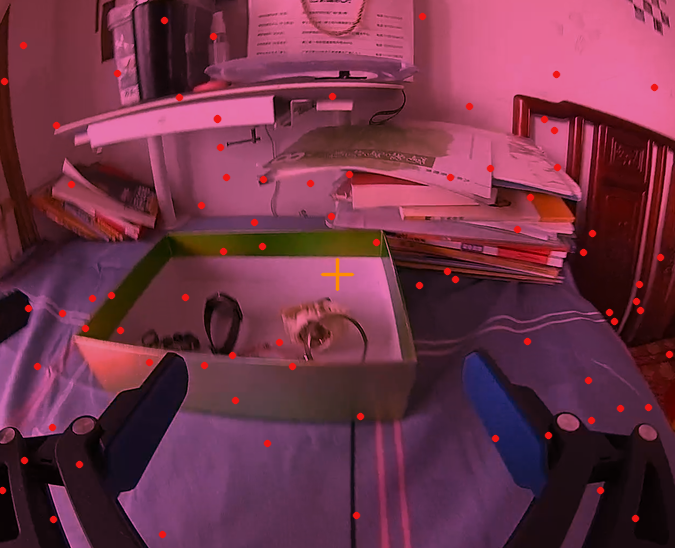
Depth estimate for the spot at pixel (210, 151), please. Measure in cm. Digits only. 58.5
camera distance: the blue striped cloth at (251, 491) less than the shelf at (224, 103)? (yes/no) yes
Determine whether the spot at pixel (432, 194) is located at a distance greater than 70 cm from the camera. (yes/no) no
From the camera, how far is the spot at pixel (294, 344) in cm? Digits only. 31.1
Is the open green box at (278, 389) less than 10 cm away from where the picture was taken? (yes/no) no
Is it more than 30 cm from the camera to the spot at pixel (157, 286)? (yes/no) yes
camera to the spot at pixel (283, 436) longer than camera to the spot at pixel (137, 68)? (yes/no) no
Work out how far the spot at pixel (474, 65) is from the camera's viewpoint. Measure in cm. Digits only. 47.6
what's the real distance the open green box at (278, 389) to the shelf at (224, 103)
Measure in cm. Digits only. 26.1
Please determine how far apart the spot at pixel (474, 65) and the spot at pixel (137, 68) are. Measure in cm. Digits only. 54.7
